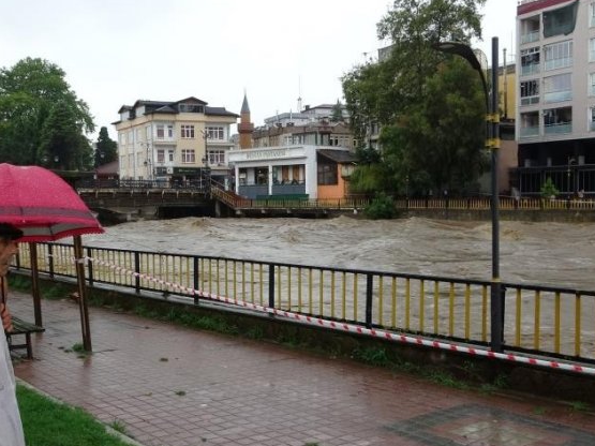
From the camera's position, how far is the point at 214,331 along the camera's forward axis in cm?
1037

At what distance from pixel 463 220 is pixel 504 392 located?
44155mm

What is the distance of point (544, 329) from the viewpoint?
13.3 m

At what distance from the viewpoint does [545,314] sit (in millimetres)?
15644

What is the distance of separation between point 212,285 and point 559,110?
51360mm

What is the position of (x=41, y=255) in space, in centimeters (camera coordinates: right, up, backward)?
(-579, -74, -1607)

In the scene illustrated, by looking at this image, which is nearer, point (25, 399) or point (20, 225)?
point (20, 225)

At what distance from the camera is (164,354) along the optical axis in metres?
8.98

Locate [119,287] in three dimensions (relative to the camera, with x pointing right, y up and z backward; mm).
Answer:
(-3241, -1182, -13049)

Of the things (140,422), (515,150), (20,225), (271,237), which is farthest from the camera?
(515,150)

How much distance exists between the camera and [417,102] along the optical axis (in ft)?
183

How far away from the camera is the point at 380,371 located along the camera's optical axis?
26.7 ft

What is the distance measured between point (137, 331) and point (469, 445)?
6077mm

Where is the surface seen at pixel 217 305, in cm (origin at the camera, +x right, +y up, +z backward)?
(-121, -124, -1090)

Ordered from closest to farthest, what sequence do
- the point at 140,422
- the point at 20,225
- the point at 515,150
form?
the point at 20,225 < the point at 140,422 < the point at 515,150

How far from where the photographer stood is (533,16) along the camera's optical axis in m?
60.5

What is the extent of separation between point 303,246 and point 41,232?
35.2m

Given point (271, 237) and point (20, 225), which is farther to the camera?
point (271, 237)

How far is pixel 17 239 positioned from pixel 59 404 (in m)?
3.63

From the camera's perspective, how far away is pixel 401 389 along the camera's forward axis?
738 centimetres

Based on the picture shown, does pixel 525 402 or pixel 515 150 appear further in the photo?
pixel 515 150

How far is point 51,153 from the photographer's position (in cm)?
7766

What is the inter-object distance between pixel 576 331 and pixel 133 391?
14.5 ft
